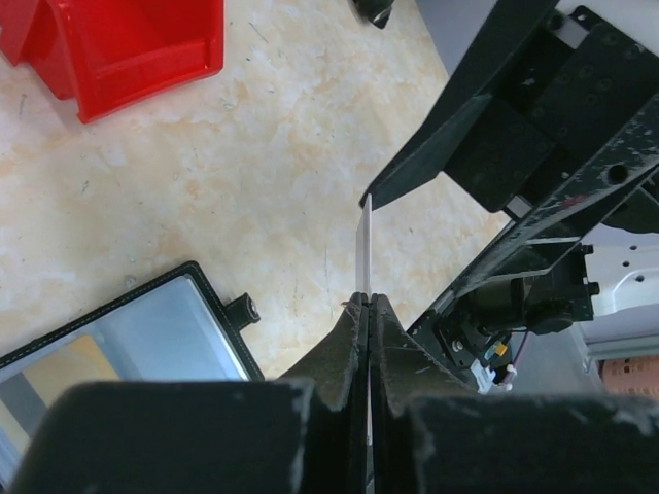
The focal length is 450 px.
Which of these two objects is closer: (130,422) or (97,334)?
(130,422)

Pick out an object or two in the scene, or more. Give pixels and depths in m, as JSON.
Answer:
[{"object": "tan card", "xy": [39, 396], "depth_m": 0.239}]

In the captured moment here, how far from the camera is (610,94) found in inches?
6.97

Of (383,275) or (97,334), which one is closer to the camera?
(97,334)

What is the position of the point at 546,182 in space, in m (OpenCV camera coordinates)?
(0.107, -0.032, 0.210)

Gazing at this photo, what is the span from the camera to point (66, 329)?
0.261 meters

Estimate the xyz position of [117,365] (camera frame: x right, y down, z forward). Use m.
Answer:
(-0.122, 0.069, 0.268)

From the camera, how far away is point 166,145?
0.336 metres

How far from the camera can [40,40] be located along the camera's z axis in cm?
26.3

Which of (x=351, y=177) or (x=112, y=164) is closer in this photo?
(x=112, y=164)

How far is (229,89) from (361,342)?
1.113ft

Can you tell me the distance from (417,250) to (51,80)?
1.215 ft

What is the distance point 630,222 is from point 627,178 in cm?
15.2

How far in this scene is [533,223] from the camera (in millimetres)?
168

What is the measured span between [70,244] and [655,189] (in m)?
0.369

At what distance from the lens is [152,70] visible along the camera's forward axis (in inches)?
11.81

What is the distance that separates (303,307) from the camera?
0.381 metres

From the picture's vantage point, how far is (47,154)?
0.282m
